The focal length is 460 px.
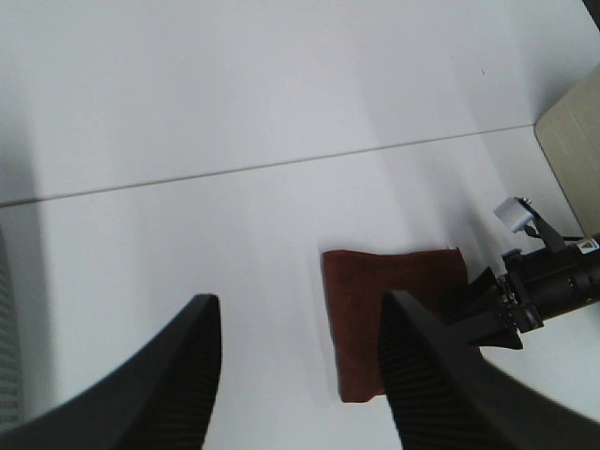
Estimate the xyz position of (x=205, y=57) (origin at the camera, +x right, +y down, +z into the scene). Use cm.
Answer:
(-11.9, -18.9, 59.9)

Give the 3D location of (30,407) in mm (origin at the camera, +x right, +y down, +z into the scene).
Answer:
(-240, 182, 418)

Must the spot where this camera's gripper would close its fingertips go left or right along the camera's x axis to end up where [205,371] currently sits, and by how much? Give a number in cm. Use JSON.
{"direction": "left", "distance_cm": 2.0}

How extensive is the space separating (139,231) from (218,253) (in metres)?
0.09

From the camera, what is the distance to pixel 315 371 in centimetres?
48.6

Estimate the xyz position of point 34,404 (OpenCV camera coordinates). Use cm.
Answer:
(-23.9, 18.1, 42.2)

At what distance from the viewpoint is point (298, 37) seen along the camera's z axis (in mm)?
644

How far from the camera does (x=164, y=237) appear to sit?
1.650ft

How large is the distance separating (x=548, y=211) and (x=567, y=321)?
143 millimetres

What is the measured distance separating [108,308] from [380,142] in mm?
380

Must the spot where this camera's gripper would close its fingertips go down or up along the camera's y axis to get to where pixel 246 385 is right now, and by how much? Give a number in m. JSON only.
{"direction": "down", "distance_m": 0.150}

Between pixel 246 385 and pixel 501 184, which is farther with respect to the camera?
pixel 501 184

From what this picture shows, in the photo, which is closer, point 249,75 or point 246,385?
point 246,385

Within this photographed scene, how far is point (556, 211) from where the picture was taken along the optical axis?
625mm

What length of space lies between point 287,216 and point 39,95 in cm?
31.3

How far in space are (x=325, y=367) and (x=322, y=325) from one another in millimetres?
43

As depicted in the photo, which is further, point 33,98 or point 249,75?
point 249,75

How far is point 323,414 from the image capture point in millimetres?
472

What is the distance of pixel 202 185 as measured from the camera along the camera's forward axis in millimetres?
535

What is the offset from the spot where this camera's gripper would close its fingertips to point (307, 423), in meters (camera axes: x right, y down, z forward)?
(0.009, 0.187, 0.346)

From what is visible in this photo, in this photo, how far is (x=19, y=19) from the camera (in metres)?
0.56

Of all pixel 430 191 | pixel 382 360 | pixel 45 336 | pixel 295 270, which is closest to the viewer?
pixel 382 360

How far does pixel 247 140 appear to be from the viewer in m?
0.57

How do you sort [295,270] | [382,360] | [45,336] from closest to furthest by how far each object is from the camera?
[382,360] → [45,336] → [295,270]

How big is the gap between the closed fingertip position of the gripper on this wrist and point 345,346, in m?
0.40

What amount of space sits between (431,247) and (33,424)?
0.54m

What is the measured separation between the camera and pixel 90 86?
54.8cm
